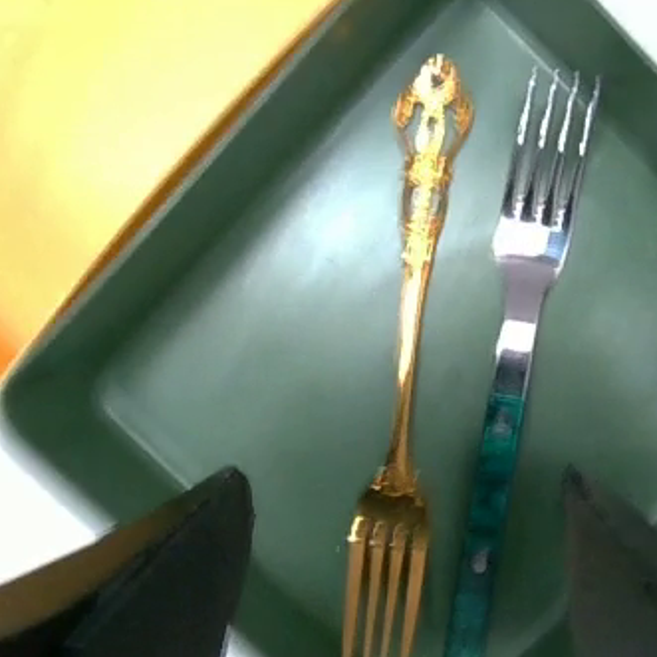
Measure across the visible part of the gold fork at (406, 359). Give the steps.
Actual size ≈ 20.5 cm
Endpoints: (377, 637), (439, 55)
Apparent size = √((439 − 377)² + (637 − 55)²) = 585 px
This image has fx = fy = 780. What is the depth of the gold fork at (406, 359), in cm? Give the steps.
Depth = focal length × actual size ÷ apparent size = 780 × 20.5 ÷ 585 = 27.3 cm
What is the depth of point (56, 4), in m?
0.262
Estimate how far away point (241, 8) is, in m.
0.260
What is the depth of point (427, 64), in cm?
26.1
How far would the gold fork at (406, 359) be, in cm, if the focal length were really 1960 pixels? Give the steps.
Depth = focal length × actual size ÷ apparent size = 1960 × 20.5 ÷ 585 = 68.7 cm
